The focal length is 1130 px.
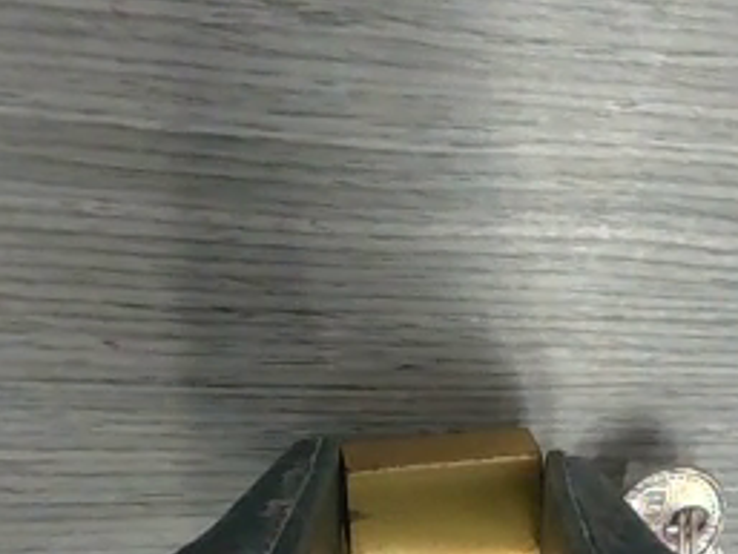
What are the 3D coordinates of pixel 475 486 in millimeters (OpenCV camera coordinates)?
(14, 27, 143)

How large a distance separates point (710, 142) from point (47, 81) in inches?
3.20

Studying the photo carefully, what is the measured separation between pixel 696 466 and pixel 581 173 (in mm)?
52

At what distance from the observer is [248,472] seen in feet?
0.49

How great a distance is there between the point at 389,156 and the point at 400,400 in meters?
0.03

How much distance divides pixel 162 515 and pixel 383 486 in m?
0.03

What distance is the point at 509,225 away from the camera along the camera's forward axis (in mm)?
143

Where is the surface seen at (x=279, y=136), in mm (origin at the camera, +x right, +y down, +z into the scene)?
(-10, -16, 133)

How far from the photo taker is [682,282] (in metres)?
0.15

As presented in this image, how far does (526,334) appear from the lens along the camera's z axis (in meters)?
0.15

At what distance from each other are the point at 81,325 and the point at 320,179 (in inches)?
1.32

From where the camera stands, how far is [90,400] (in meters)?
0.14

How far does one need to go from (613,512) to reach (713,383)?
0.05 m

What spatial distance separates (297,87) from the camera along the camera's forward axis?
5.16 inches

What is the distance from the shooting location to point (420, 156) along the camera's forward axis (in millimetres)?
137

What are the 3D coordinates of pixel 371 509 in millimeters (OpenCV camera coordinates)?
(1, 29, 141)

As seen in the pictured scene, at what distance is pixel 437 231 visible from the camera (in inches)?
5.58

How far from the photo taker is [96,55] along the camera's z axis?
0.13m
